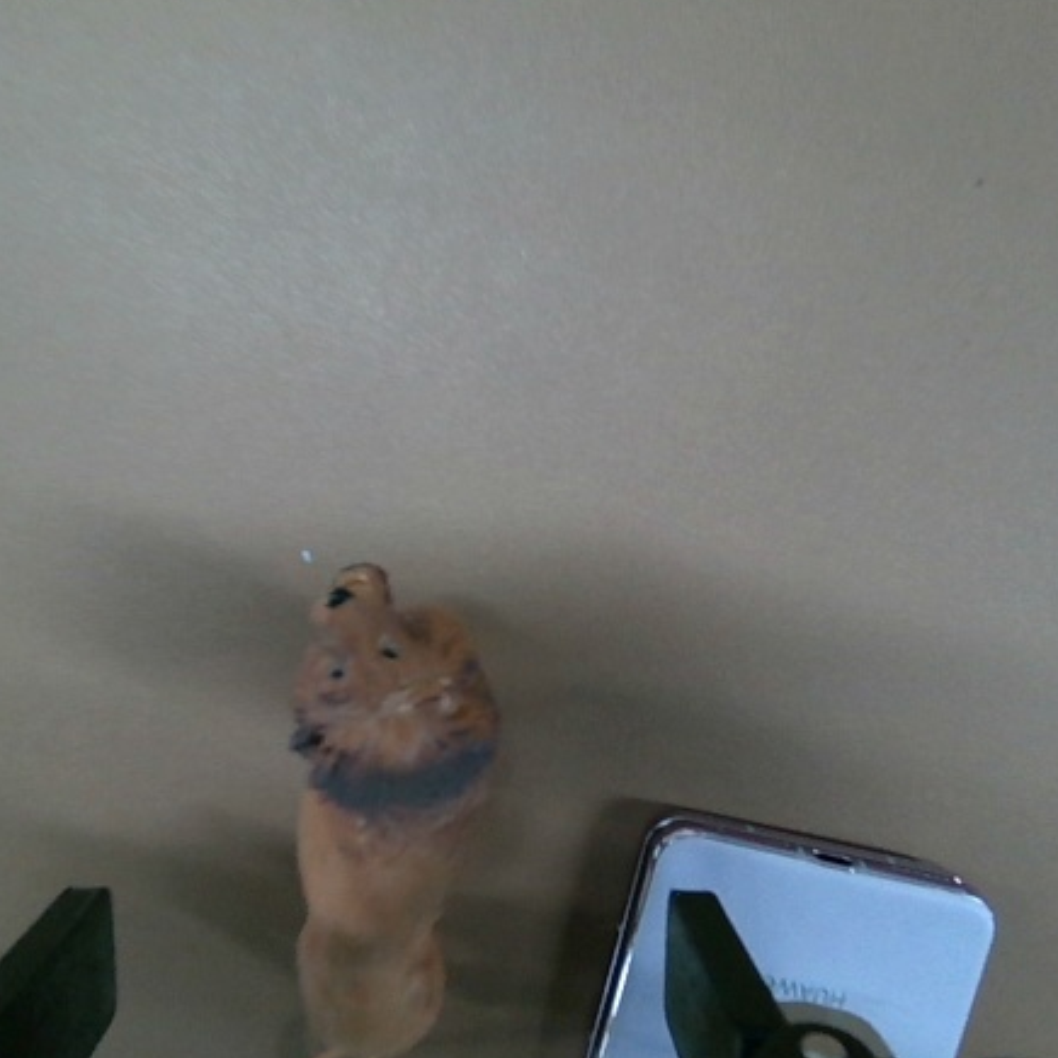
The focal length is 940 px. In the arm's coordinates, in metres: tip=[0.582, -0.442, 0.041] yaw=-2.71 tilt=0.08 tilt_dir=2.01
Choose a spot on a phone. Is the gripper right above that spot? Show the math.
Phone: at (867, 940)
Where the gripper would land: (392, 912)
Gap right in the picture ≈ 0.099 m
Gap up in the picture ≈ -0.028 m
Picture right, in the arm's axes = (cos(yaw), sin(yaw)) = (cos(-2.71), sin(-2.71)) = (-0.908, -0.418)
Picture up, in the arm's axes = (-sin(yaw), cos(yaw)) = (0.418, -0.908)
Move = gap right × picture right + gap up × picture up = 0.099 × (-0.908, -0.418) + (-0.028) × (0.418, -0.908) = (-0.102, -0.016) m
New position = tip + move = (0.582, -0.442) + (-0.102, -0.016) = (0.480, -0.458) m
Distance to move = √((-0.102)² + (-0.016)²) = 0.103 m
Lined up (within 0.02 m)? 0.103 ≥ 0.02, so no
